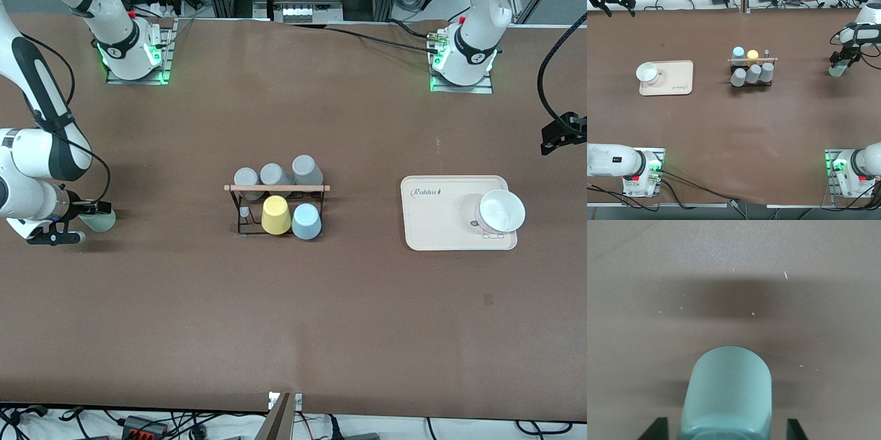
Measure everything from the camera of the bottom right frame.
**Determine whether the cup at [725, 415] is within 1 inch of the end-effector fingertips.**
no

